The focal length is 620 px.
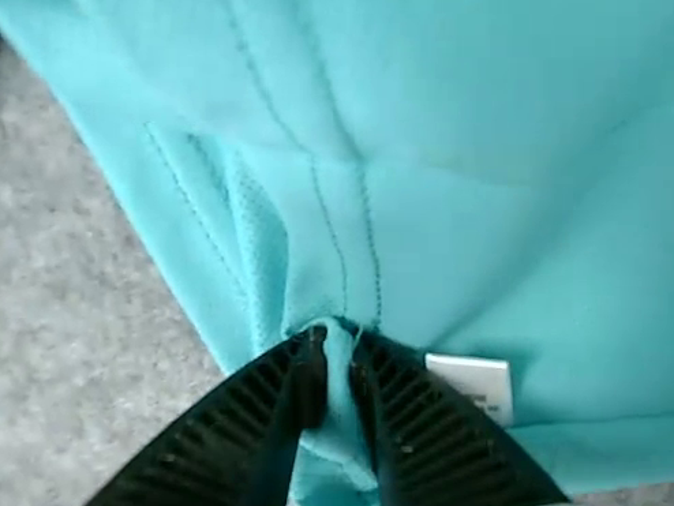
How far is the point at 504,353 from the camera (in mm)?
128

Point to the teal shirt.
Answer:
(513, 131)

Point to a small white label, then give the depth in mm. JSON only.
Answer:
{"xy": [475, 383], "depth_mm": 128}

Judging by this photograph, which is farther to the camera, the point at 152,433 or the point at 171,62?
the point at 152,433

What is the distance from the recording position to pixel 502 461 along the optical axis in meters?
0.09

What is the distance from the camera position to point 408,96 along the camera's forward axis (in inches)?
4.24

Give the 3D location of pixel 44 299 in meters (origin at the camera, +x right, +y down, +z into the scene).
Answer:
(-0.060, 0.010, 0.131)

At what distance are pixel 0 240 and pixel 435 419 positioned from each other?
0.09 metres

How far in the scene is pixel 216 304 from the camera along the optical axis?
0.412ft

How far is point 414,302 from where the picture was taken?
125 millimetres

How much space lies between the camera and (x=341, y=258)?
122 millimetres

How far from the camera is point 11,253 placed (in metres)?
0.13

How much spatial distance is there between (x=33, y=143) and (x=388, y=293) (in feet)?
0.24

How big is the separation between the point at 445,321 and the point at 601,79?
0.176ft

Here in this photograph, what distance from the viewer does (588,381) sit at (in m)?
0.13

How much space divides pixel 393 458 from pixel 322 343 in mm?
35

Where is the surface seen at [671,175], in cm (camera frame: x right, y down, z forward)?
(6.1, -1.4, 11.2)
